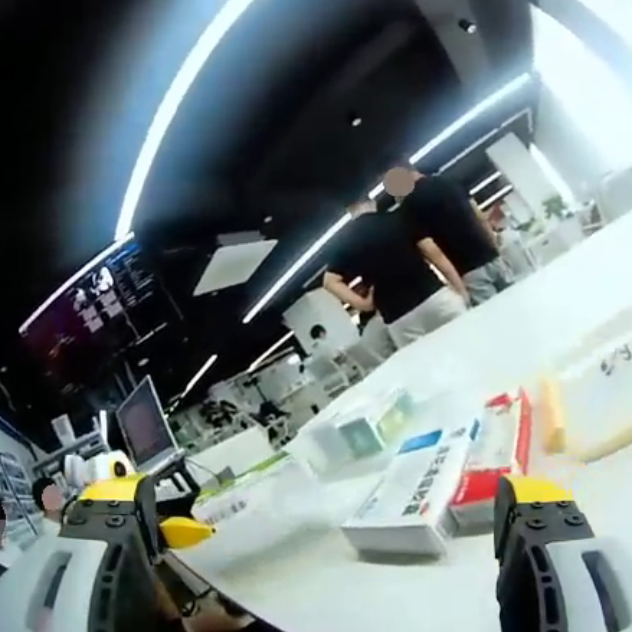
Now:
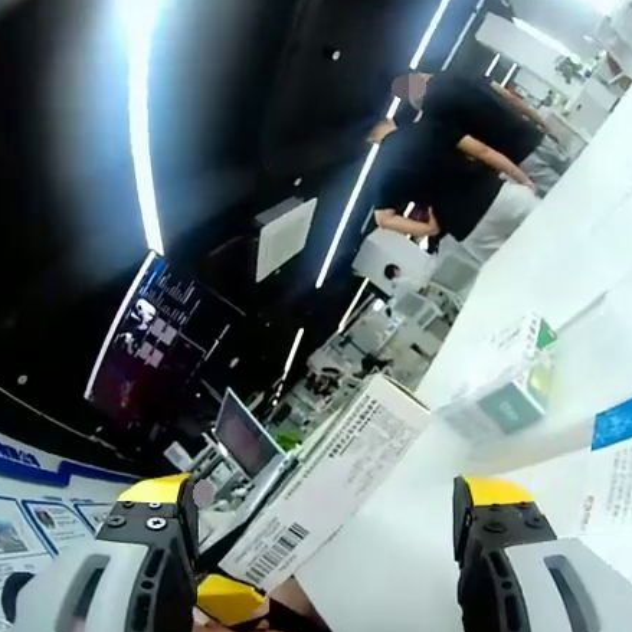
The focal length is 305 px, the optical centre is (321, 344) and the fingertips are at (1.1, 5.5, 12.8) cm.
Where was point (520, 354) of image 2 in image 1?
[378, 403]
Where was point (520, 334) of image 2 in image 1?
[385, 393]
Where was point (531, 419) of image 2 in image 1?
[374, 450]
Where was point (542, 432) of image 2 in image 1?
[378, 458]
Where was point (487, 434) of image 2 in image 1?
[342, 454]
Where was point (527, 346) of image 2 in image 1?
[386, 401]
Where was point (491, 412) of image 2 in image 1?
[347, 438]
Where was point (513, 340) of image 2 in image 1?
[380, 396]
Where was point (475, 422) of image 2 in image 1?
[335, 442]
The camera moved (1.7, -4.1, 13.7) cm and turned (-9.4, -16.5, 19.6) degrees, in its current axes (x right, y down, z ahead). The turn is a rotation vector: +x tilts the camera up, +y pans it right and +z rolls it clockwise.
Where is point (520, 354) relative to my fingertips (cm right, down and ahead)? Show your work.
In image 1: (378, 403)
Lens distortion: too large to triangulate
Depth ≈ 24.5 cm
Right of the camera ≈ 18.9 cm
Down from the camera ≈ 1.0 cm
From the fingertips = (right, down, depth) - fingertips = (18.9, 1.0, 24.5) - (1.1, 5.5, 12.8) = (17.8, -4.5, 11.7) cm
Is that point where the fingertips would close? no
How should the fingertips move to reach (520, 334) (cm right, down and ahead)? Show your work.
In image 1: (385, 393)
Lens distortion: too large to triangulate
Depth ≈ 26.8 cm
Right of the camera ≈ 20.6 cm
Down from the camera ≈ -1.0 cm
From the fingertips = (right, down, depth) - fingertips = (20.6, -1.0, 26.8) - (1.1, 5.5, 12.8) = (19.5, -6.5, 14.0) cm
Is that point where the fingertips would close? no
